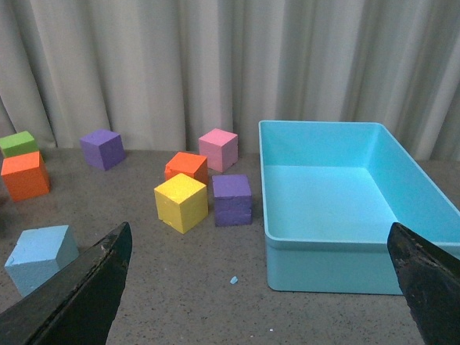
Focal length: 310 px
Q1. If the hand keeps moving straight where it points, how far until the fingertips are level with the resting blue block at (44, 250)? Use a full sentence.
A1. Along where the gripper points, the separation between its tips and the resting blue block at (44, 250) is 19.3 cm.

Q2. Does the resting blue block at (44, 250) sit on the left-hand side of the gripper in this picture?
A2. yes

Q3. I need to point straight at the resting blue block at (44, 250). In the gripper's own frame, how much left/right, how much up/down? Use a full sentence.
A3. In the gripper frame, pointing the fingers straight at the resting blue block at (44, 250) calls for a shift of 23.1 cm to the left and 21.2 cm down.

